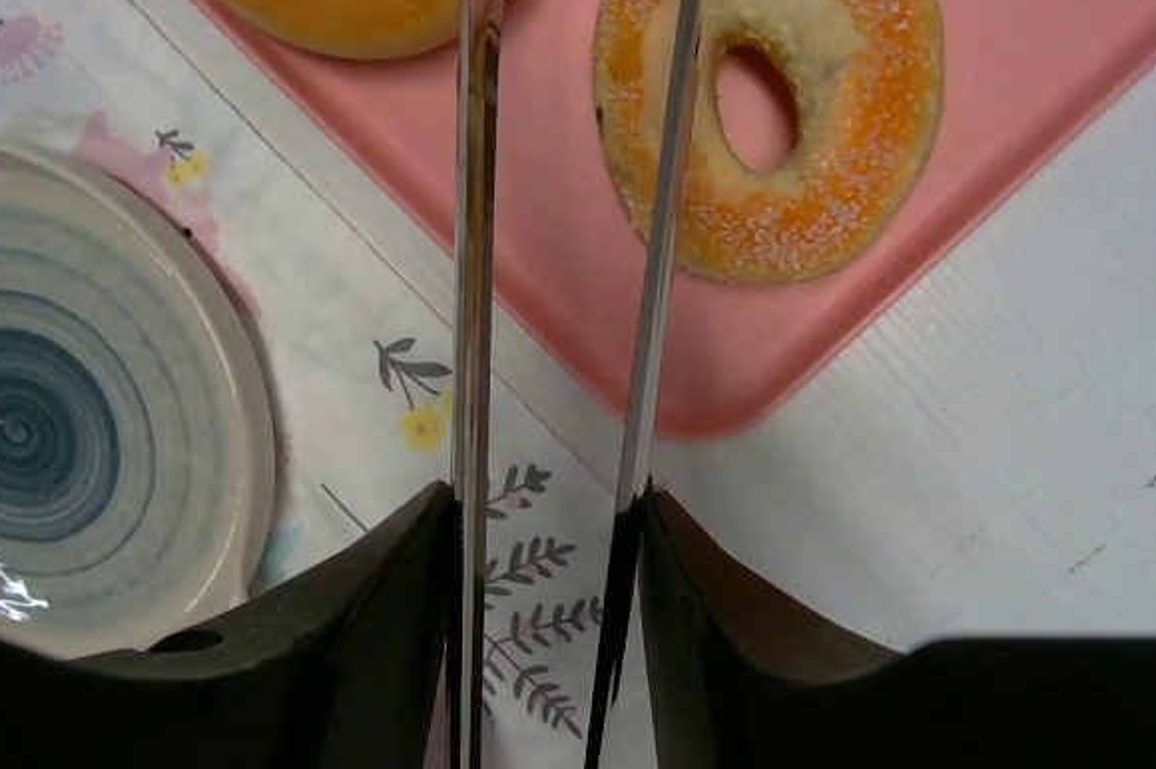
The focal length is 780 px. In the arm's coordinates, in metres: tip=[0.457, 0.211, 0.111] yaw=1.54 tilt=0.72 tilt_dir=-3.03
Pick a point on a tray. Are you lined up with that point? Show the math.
Tray: pixel (1055, 14)
Going straight down, the gripper lands at: (597, 417)
Gap right in the image ≈ 0.118 m
Gap up in the image ≈ 0.111 m
Image right, in the arm's axes = (cos(yaw), sin(yaw)) = (cos(1.54), sin(1.54)) = (0.031, 1.000)
Image up, in the arm's axes = (-sin(yaw), cos(yaw)) = (-1.000, 0.031)
Move = gap right · image right + gap up · image up = 0.118 · (0.031, 1.000) + 0.111 · (-1.000, 0.031) = (-0.107, 0.121) m
Goal = tip + move = (0.457, 0.211) + (-0.107, 0.121) = (0.350, 0.332) m
Distance to move = √((-0.107)² + 0.121²) = 0.162 m
Lined up (within 0.02 m)? 0.162 ≥ 0.02, so no
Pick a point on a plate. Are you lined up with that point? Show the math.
Plate: pixel (108, 433)
Going straight down, the gripper lands at: (597, 417)
Gap right in the image ≈ -0.160 m
Gap up in the image ≈ -0.009 m
Image right, in the arm's axes = (cos(yaw), sin(yaw)) = (cos(1.54), sin(1.54)) = (0.031, 1.000)
Image up, in the arm's axes = (-sin(yaw), cos(yaw)) = (-1.000, 0.031)
Move = gap right · image right + gap up · image up = -0.160 · (0.031, 1.000) + (-0.009) · (-1.000, 0.031) = (0.004, -0.160) m
Goal = tip + move = (0.457, 0.211) + (0.004, -0.160) = (0.461, 0.051) m
Distance to move = √(0.004² + (-0.160)²) = 0.160 m
Lined up (within 0.02 m)? 0.160 ≥ 0.02, so no
